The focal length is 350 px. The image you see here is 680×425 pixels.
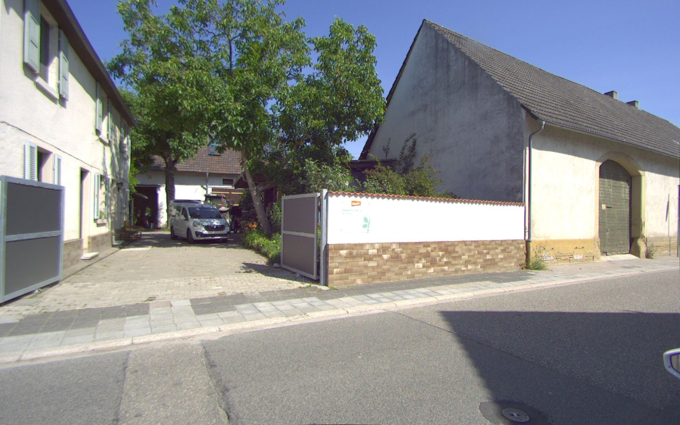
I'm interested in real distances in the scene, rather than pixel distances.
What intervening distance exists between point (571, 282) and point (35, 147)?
12.4 m

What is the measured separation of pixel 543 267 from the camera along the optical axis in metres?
10.4

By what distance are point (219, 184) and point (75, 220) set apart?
22578mm

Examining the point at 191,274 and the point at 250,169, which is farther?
the point at 250,169

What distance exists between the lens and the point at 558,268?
10351mm

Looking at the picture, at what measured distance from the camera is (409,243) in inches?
328

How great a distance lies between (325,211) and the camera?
731cm

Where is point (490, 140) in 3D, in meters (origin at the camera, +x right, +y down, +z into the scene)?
(4.97, -2.40, 11.74)

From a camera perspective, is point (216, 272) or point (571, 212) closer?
point (216, 272)

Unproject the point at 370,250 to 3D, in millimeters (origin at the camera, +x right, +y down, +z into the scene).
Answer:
(628, 761, 7790)

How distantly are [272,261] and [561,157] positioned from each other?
399 inches

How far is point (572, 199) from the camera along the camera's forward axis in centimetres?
1223

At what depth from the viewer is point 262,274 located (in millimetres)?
7955

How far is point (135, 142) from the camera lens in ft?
67.3

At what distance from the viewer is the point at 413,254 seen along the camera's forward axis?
27.5 ft

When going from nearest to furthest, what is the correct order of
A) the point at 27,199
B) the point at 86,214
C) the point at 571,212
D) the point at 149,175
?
1. the point at 27,199
2. the point at 86,214
3. the point at 571,212
4. the point at 149,175

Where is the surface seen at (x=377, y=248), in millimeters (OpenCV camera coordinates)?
(795, 735, 7886)

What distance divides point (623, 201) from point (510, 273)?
9856mm

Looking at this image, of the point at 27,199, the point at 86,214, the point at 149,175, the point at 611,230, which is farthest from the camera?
the point at 149,175

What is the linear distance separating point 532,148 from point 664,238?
11.2 m

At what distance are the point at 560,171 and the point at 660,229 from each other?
906 cm

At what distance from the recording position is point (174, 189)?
30408 mm

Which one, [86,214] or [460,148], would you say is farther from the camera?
[460,148]
